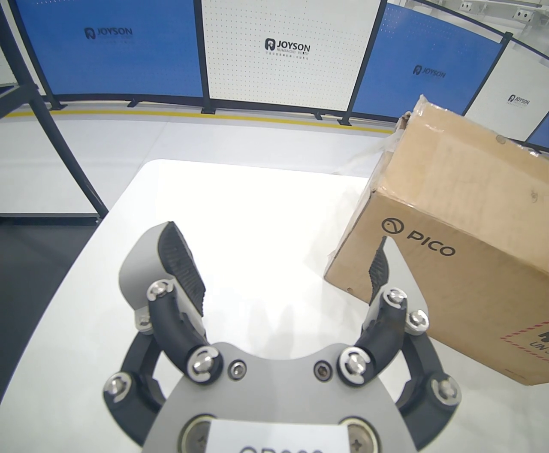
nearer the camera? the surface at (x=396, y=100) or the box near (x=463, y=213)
The box near (x=463, y=213) is nearer.

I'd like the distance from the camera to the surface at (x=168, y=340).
Depth: 6.5 centimeters.

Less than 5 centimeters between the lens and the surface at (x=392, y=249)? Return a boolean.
false

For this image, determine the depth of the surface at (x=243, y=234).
Estimated at 33.3 centimeters.

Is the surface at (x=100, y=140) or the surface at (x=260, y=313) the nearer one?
That would be the surface at (x=260, y=313).

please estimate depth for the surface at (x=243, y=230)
The depth is 33.8 centimeters.

